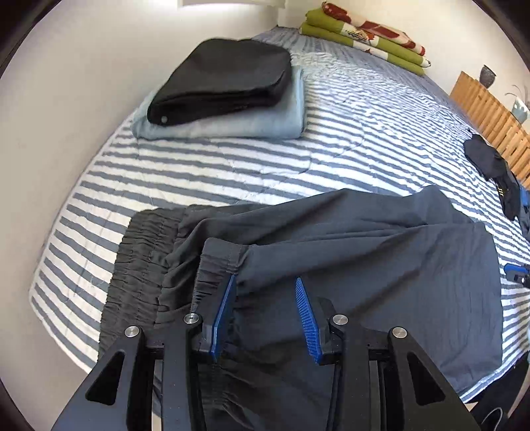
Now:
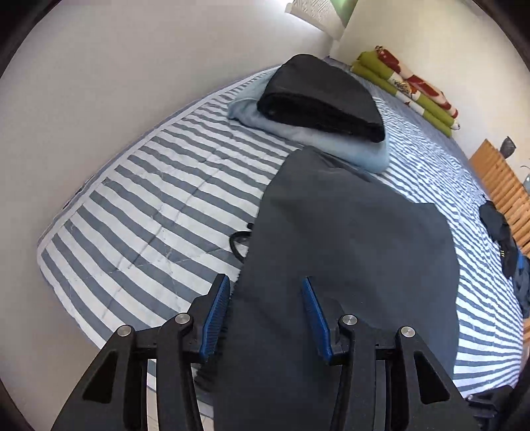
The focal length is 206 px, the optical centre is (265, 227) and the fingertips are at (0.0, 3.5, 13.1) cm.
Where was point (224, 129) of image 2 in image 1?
[131, 151]
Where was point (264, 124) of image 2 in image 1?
[162, 133]
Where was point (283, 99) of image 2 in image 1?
[165, 105]
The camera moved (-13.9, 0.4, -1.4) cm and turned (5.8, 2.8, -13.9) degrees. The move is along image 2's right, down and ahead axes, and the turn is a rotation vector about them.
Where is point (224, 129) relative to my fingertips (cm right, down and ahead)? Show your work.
In image 1: (131, 151)
Lens distortion: too large to triangulate
Depth by eye ≈ 29.1 cm
Right of the camera ≈ -6.5 cm
Down from the camera ≈ -15.3 cm
From the fingertips = (right, down, depth) − fingertips = (-6.5, -15.3, 29.1) − (0.0, 3.5, 13.1) = (-6.5, -18.8, 16.0) cm
If I closed now, would that point be between the fingertips? no
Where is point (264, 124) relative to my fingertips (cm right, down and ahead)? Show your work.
In image 1: (162, 133)
Lens distortion: too large to triangulate
Depth by eye ≈ 29.4 cm
Right of the camera ≈ -0.2 cm
Down from the camera ≈ -16.1 cm
From the fingertips = (right, down, depth) − fingertips = (-0.2, -16.1, 29.4) − (0.0, 3.5, 13.1) = (-0.2, -19.6, 16.3) cm
If I closed now, would that point be between the fingertips? no
